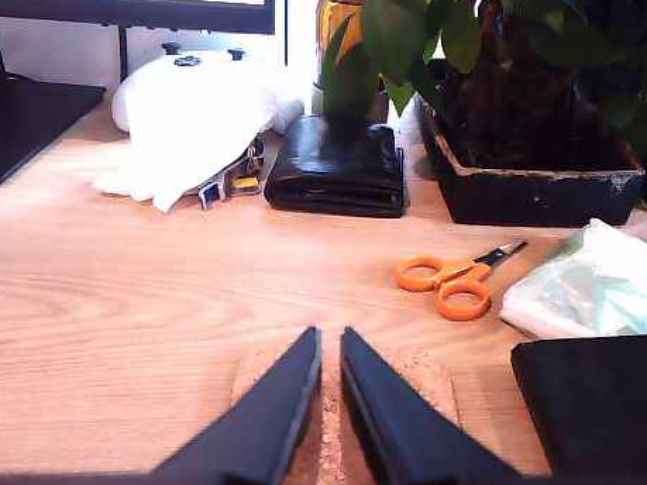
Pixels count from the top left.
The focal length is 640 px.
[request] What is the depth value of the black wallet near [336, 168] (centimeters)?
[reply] 42.4 cm
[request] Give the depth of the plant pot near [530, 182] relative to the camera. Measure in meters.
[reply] 0.396 m
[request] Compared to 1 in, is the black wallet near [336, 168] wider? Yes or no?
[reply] yes
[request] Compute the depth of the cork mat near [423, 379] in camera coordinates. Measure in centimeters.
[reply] 29.5 cm
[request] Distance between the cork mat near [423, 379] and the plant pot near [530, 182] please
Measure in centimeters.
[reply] 16.2 cm
